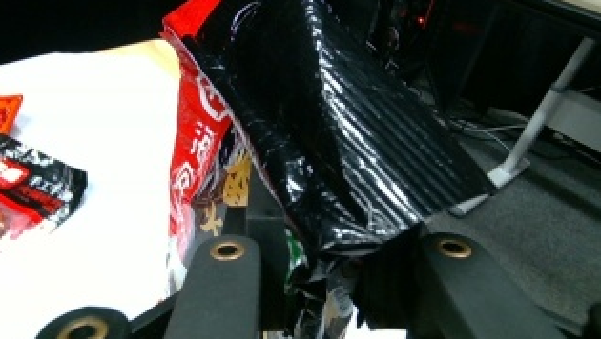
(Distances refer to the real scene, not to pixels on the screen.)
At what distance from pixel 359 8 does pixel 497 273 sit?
1.586 meters

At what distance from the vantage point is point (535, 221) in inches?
58.45

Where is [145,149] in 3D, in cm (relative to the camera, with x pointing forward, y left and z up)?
(44.9, 17.1, 2.2)

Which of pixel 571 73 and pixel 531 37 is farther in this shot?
pixel 531 37

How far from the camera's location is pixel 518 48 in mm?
1788

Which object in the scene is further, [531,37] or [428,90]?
[428,90]

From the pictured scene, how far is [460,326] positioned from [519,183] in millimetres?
1778

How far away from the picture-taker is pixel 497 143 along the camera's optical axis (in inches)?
71.56

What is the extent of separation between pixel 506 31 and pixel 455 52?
28.7 centimetres

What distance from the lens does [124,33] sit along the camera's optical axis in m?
1.378

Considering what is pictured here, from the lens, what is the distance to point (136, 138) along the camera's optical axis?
1.510 ft

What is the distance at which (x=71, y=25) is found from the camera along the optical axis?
1.238 meters

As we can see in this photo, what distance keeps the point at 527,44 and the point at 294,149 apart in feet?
6.554

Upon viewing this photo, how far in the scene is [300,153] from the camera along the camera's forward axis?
80 millimetres

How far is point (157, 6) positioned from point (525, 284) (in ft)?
4.864

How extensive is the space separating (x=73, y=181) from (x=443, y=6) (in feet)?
6.136

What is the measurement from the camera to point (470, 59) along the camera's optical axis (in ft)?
4.938

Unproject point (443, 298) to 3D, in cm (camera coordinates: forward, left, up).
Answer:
(6.5, -2.2, -1.9)

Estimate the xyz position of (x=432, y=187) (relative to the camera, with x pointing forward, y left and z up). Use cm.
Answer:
(7.2, -2.2, -0.3)

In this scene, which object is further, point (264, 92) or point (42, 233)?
point (42, 233)

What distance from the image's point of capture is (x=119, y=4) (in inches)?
51.47

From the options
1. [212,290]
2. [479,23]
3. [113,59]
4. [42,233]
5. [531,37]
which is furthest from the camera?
[531,37]

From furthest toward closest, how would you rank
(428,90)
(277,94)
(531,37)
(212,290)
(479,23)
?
1. (428,90)
2. (531,37)
3. (479,23)
4. (277,94)
5. (212,290)
